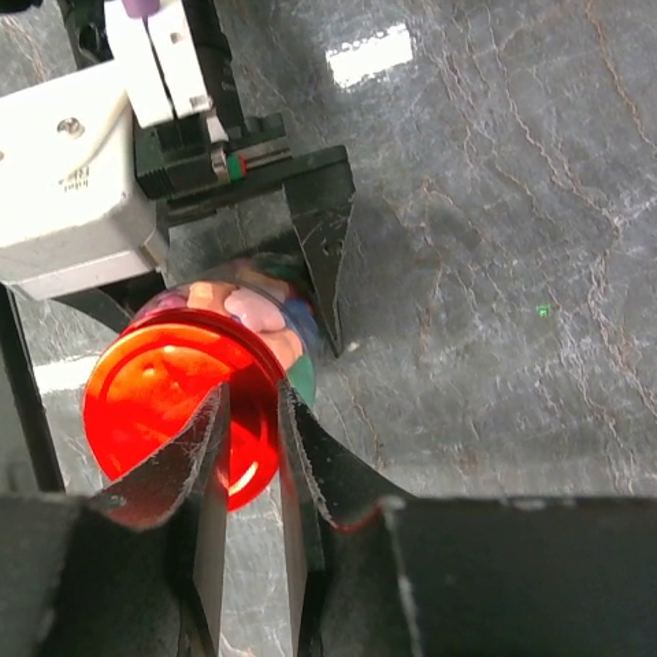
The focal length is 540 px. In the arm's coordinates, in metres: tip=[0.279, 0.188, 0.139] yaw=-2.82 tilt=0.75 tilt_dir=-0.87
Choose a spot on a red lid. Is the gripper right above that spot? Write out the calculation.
Red lid: at (151, 379)
Where the gripper would land: (255, 402)
Offset right in the image ~ -0.030 m
Offset up in the image ~ 0.005 m
Image right, in the arm's axes = (cos(yaw), sin(yaw)) = (cos(-2.82), sin(-2.82)) = (-0.949, -0.316)
Image up, in the arm's axes = (-sin(yaw), cos(yaw)) = (0.316, -0.949)
Move = offset right * image right + offset up * image up = -0.030 * (-0.949, -0.316) + 0.005 * (0.316, -0.949) = (0.030, 0.005) m
New position = tip + move = (0.279, 0.188) + (0.030, 0.005) = (0.309, 0.193) m
Distance to move = sqrt(0.030**2 + 0.005**2) = 0.030 m
Lined up (within 0.02 m)? 0.030 >= 0.02, so no
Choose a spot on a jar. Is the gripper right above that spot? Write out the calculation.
Jar: at (240, 325)
Where the gripper would land: (255, 402)
Offset right in the image ~ -0.007 m
Offset up in the image ~ 0.020 m
Image right, in the arm's axes = (cos(yaw), sin(yaw)) = (cos(-2.82), sin(-2.82)) = (-0.949, -0.316)
Image up, in the arm's axes = (-sin(yaw), cos(yaw)) = (0.316, -0.949)
Move = offset right * image right + offset up * image up = -0.007 * (-0.949, -0.316) + 0.020 * (0.316, -0.949) = (0.013, -0.017) m
New position = tip + move = (0.279, 0.188) + (0.013, -0.017) = (0.292, 0.171) m
Distance to move = sqrt(0.013**2 + (-0.017)**2) = 0.021 m
Lined up (within 0.02 m)? 0.021 >= 0.02, so no
